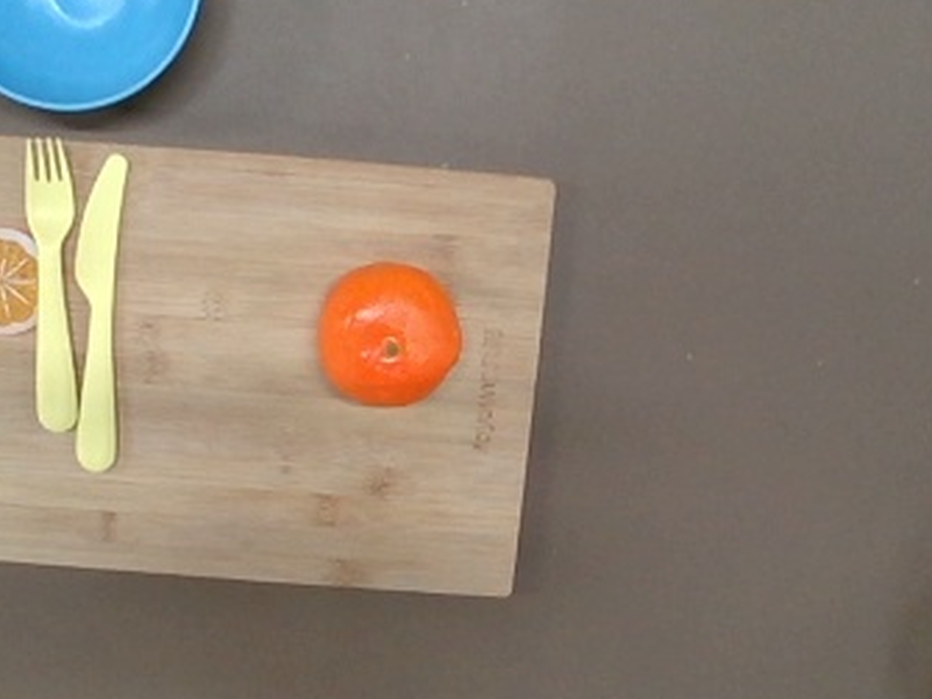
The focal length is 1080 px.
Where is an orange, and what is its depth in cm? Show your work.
Pixel: (390, 332)
Edges: (318, 334), (460, 334)
Span in the image = 460 − 318 = 142 px
Actual span ≈ 7.2 cm
Distance from the camera = focal length × actual span / span in the image = 1080 × 7.2 / 142 = 54.8 cm
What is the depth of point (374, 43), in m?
0.581
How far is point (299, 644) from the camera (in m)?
0.634
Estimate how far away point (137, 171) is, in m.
0.576
